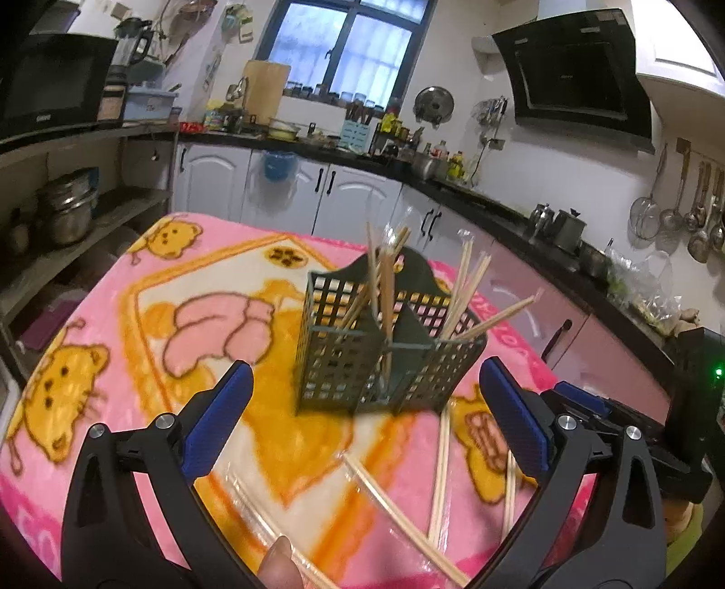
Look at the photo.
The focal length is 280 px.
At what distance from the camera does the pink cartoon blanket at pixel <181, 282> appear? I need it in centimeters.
About 36.6 centimeters
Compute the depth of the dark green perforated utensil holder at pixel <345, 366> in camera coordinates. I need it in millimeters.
About 231 millimeters
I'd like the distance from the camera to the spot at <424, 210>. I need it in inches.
About 46.9 inches
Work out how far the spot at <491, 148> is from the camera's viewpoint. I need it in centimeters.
About 152.4 centimeters
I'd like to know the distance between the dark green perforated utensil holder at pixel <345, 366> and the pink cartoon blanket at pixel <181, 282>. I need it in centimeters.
About 30.5 centimeters
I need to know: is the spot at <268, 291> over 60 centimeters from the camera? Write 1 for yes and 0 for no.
0
